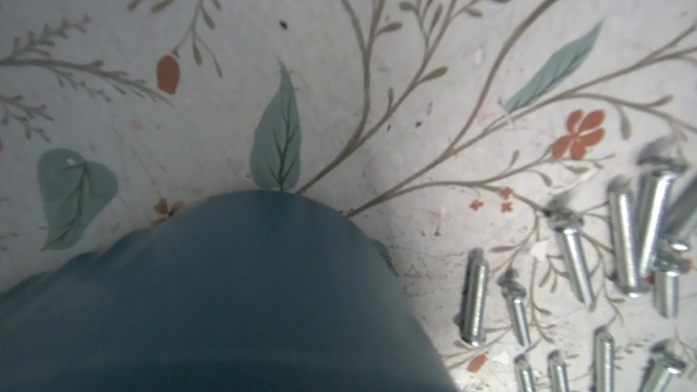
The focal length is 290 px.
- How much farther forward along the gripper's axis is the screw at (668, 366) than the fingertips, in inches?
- Along where the gripper points, the separation between its tips and the screw at (668, 366) is 0.9 in.
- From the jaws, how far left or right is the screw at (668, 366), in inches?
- The horizontal offset in the image from the tool tip to the screw at (668, 366) is 6.0 in to the right.
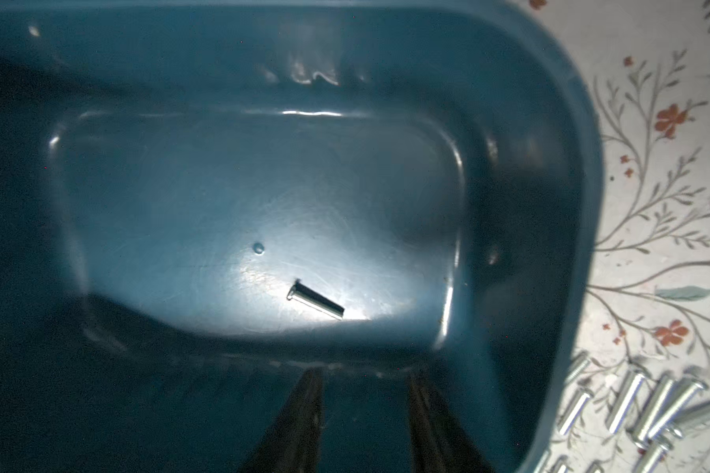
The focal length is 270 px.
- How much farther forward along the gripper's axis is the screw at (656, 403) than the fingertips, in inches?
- Along where the gripper points, the separation between its tips and the screw at (656, 403) is 1.4 in.
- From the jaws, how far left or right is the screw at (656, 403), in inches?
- The horizontal offset in the image from the tool tip to the screw at (656, 403) is 6.6 in to the right.
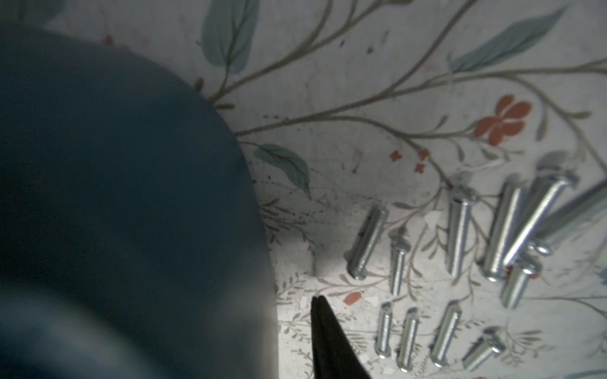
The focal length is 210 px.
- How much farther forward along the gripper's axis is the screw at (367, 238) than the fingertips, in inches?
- Along where the gripper points, the separation between its tips and the screw at (367, 238) is 0.4 in.
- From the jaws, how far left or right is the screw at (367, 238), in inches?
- The horizontal offset in the image from the tool tip to the screw at (367, 238) is 1.2 in to the right.
